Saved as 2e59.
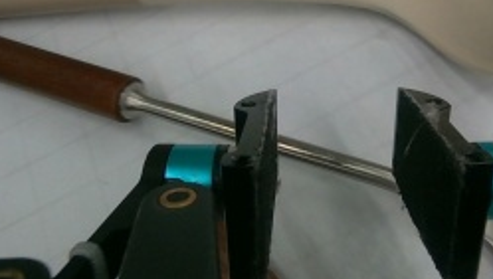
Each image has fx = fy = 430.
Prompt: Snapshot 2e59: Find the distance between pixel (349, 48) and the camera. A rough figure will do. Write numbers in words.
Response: Sixteen centimetres

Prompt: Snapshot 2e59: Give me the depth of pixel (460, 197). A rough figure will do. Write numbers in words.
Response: Seven centimetres

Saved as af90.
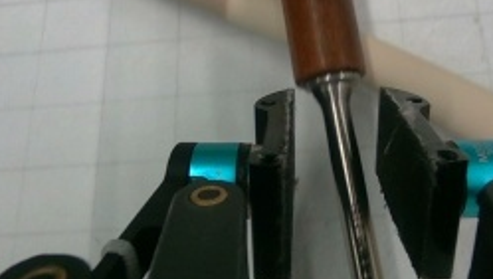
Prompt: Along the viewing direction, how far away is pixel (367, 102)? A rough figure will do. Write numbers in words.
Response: Eleven centimetres

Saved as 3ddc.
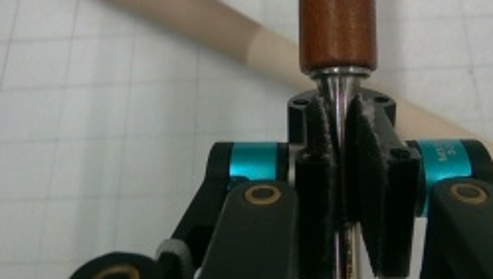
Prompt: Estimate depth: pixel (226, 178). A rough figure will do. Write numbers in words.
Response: Eight centimetres

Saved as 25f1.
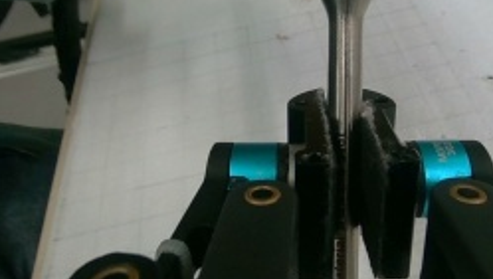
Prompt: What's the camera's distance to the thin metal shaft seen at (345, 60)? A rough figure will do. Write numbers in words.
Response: Nine centimetres

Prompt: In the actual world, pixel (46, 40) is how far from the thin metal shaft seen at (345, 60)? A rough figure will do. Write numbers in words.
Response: One hundred sixty centimetres

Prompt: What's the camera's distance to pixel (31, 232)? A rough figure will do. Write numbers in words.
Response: Thirty-four centimetres

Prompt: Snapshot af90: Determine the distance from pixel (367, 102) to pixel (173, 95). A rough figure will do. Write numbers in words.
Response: Six centimetres

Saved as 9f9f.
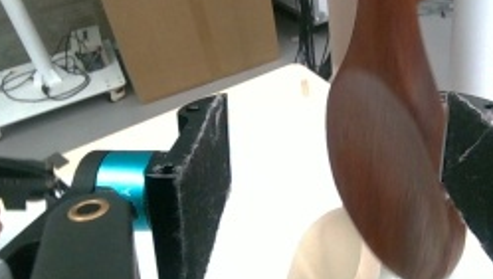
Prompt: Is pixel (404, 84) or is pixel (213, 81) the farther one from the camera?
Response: Pixel (213, 81)

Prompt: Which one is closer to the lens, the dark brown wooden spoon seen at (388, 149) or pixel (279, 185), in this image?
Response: The dark brown wooden spoon seen at (388, 149)

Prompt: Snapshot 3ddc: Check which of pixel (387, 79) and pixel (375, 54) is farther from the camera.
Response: Pixel (387, 79)

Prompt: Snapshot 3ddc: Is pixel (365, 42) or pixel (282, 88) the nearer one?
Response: Pixel (365, 42)

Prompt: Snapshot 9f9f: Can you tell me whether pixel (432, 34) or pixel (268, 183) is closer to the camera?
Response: Pixel (268, 183)

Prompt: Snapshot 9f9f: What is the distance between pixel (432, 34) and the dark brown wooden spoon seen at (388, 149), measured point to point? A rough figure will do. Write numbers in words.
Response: Two hundred twenty-eight centimetres

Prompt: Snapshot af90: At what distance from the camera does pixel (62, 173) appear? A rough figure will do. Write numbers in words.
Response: Fourteen centimetres

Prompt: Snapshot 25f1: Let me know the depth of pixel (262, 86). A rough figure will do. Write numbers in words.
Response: Twenty-seven centimetres

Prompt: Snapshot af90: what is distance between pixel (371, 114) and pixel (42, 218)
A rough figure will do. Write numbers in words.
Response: Ten centimetres

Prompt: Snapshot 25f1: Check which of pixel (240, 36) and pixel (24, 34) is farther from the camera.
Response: Pixel (24, 34)

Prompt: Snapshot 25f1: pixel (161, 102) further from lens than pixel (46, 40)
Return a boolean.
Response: False

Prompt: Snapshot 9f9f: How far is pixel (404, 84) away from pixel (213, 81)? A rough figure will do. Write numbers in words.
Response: Two hundred five centimetres

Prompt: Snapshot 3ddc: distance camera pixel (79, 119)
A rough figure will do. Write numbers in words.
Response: Fifteen centimetres

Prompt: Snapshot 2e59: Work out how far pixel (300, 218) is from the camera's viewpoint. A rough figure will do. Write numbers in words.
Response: Fourteen centimetres

